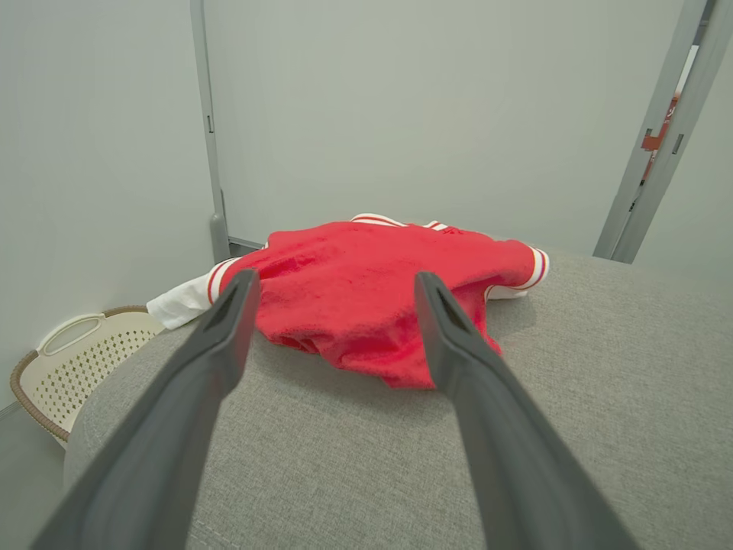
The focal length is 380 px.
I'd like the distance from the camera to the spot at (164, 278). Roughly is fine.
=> Approx. 76 cm.
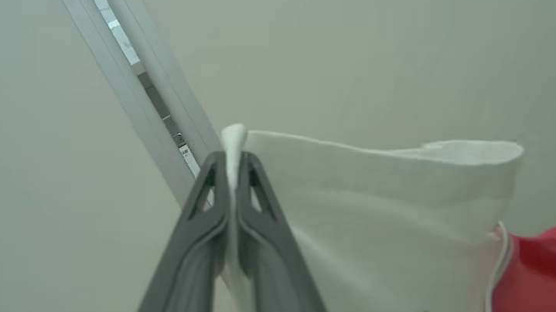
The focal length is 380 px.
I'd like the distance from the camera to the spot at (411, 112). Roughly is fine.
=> Approx. 55 cm.
